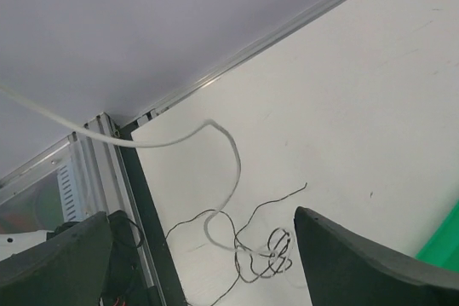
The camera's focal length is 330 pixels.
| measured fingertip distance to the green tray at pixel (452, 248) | 0.294 m. |
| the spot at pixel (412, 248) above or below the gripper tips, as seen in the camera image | Below. |
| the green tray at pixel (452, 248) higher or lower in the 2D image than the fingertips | Lower. |
